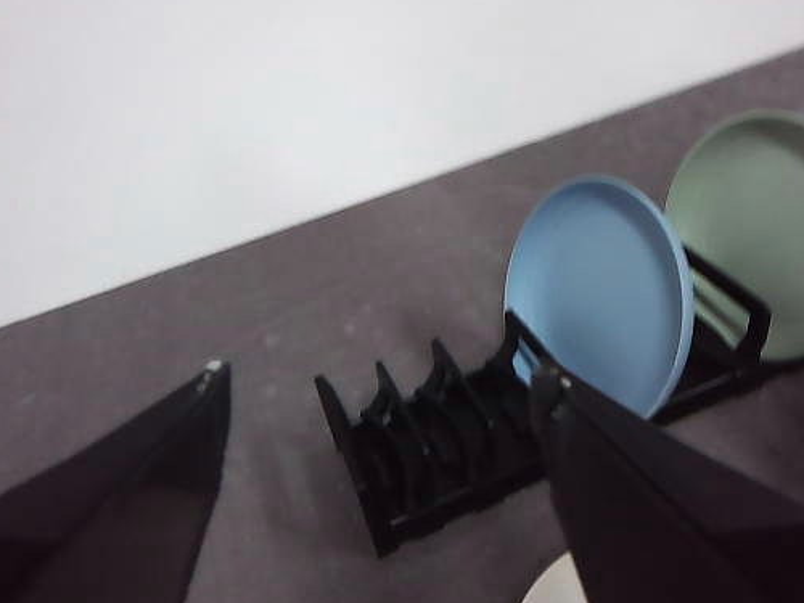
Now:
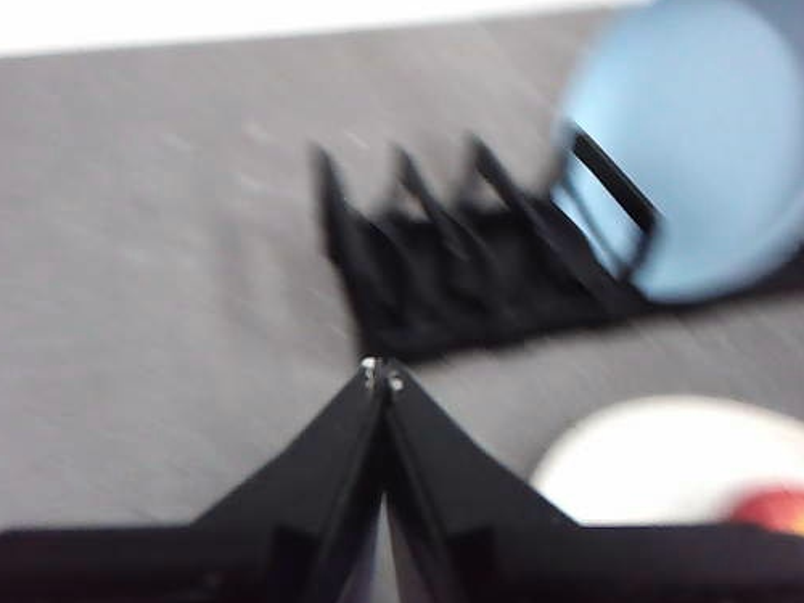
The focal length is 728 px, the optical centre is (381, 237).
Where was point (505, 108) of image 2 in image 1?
[465, 268]
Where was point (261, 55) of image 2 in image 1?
[261, 260]
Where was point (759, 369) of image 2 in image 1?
hidden
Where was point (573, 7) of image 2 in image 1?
[510, 147]
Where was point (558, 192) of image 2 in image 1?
[509, 355]
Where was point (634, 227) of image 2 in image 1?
hidden
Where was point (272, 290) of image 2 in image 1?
[303, 490]
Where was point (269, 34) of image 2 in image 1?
[264, 237]
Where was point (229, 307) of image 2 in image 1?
[272, 514]
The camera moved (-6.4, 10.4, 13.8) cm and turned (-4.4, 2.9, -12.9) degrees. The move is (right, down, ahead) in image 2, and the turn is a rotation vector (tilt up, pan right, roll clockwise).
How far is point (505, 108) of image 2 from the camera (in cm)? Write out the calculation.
Same point in image 1: (465, 268)
Lens distortion: small
Corrected for the turn = (465, 268) rotated by (4.4, -2.9, 12.9) degrees = (425, 226)
Shift in y = 226 - 108 = 118 px
Pixels from centre = 226 - 237 = -11 px
Depth = (focal length * move down - pixels from centre * move ahead) / shift = (728 * 10.4 - (-11) * 13.8) / 118 = (7571.2 - (-151.8)) / 118 = 7723 / 118 = 65.4 cm
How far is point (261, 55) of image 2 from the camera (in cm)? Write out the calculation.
Same point in image 1: (261, 260)
Lens distortion: small
Corrected for the turn = (261, 260) rotated by (4.4, -2.9, 12.9) degrees = (227, 173)
Shift in y = 173 - 55 = 118 px
Pixels from centre = 173 - 237 = -64 px
Depth = (focal length * move down - pixels from centre * move ahead) / shift = (728 * 10.4 - (-64) * 13.8) / 118 = (7571.2 - (-883.2)) / 118 = 8454.4 / 118 = 71.6 cm
